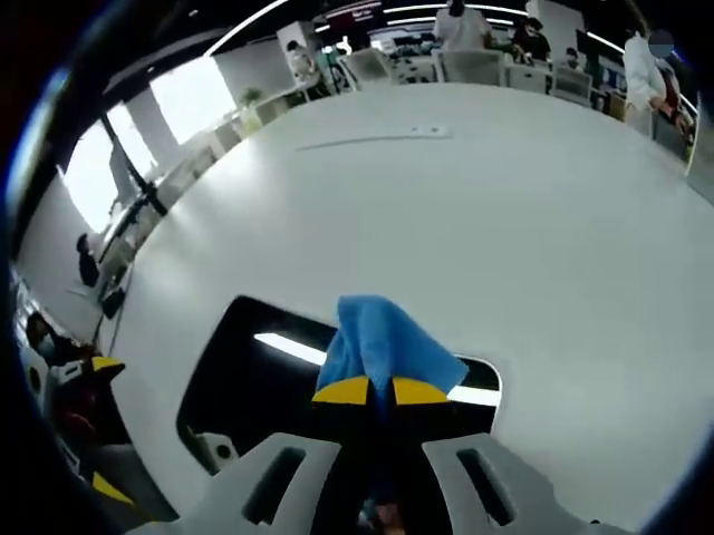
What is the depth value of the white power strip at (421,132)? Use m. I'd say 0.337 m.
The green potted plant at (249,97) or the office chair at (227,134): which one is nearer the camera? The green potted plant is the nearer one.
